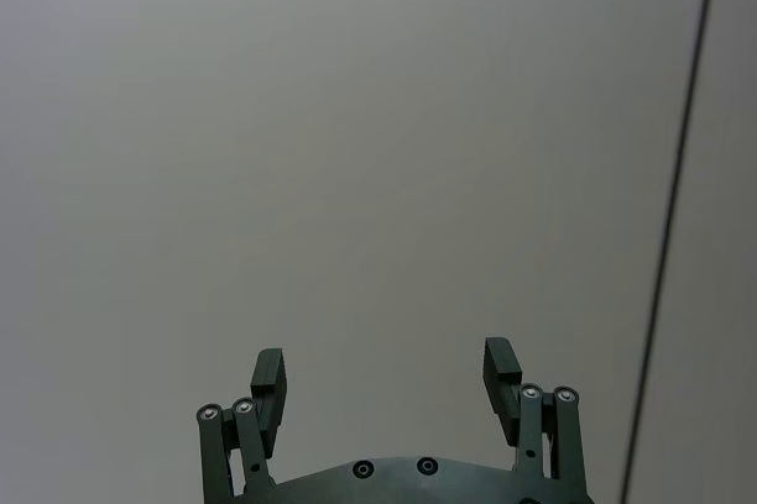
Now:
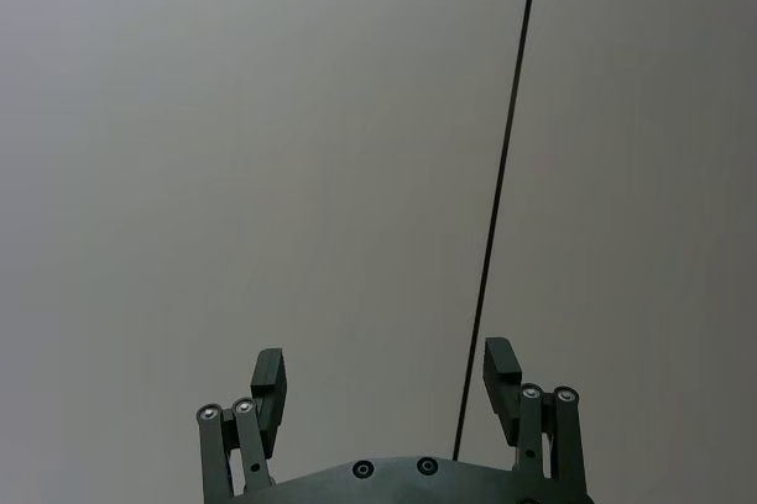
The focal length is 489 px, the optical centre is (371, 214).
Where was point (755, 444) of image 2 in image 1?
out of view
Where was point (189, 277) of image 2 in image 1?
[332, 289]
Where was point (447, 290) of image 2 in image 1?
[624, 307]
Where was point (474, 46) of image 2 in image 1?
[659, 29]
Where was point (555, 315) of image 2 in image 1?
out of view
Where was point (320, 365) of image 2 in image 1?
[475, 386]
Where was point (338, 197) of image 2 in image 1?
[496, 202]
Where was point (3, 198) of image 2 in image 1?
[144, 208]
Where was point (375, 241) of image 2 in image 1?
[539, 251]
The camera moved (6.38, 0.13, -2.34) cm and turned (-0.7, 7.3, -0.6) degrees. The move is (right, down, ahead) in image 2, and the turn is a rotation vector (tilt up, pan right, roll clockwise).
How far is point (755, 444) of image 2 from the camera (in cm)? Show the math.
Same point in image 1: out of view, so can't triangulate
Depth by eye ~ 32.8 cm
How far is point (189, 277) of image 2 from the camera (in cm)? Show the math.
Same point in image 1: (332, 289)
Lens distortion: small
With the camera's turn undone = (332, 289) rotated by (0.7, -7.3, 0.6) degrees = (268, 283)
Shift in x = 268 - 189 = 79 px
Pixels from centre = 268 - 371 = -103 px
Depth = (focal length * move right - pixels from centre * move ahead) / shift = (489 * 6.38 - (-103) * (-2.34)) / 79 = (3119.82 - 241.02) / 79 = 2878.8 / 79 = 36.4 cm
